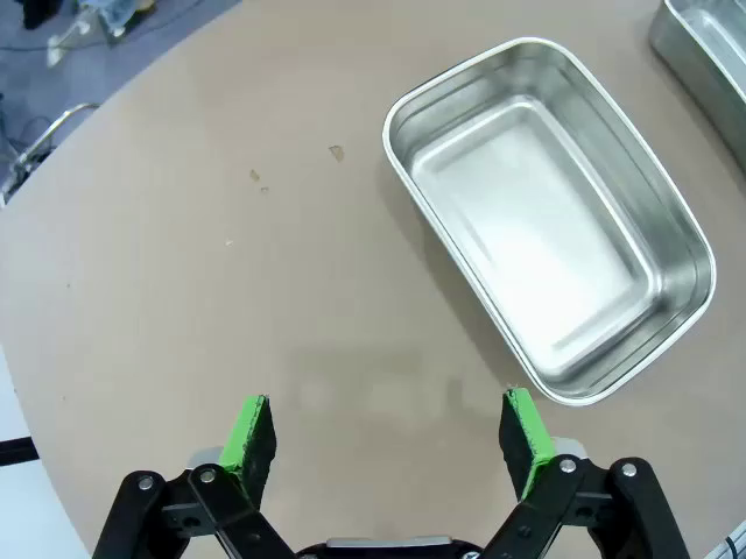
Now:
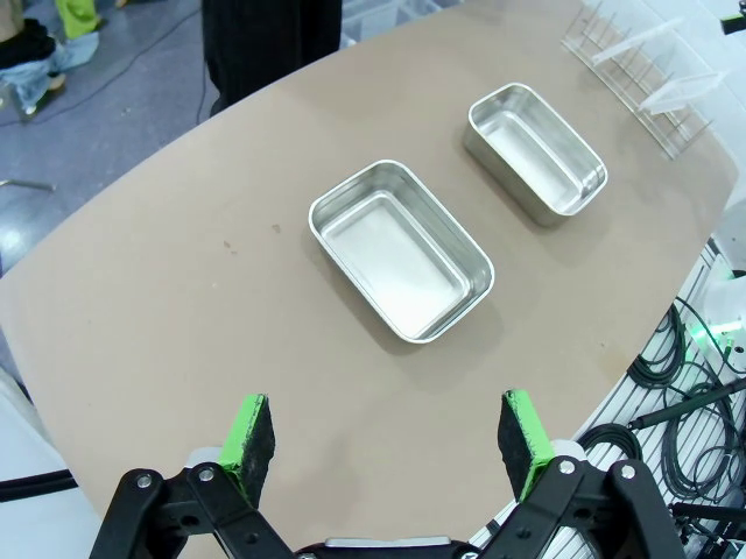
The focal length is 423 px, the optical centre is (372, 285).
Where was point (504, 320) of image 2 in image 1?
[701, 351]
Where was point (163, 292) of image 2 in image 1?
[158, 250]
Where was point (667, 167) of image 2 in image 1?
out of view
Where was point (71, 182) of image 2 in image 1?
hidden
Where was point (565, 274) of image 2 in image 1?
out of view
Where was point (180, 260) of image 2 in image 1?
[184, 200]
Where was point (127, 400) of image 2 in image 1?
[106, 400]
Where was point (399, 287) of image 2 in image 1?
[543, 273]
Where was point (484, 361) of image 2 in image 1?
[659, 419]
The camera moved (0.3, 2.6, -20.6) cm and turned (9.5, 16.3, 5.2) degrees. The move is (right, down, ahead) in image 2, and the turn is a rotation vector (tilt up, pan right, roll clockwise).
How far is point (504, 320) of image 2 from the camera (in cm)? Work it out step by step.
Match in image 1: (701, 351)
Lens distortion: too large to triangulate
Depth ≈ 46.7 cm
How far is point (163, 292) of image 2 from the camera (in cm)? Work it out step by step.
Match in image 1: (158, 250)
Lens distortion: too large to triangulate
Depth ≈ 43.2 cm
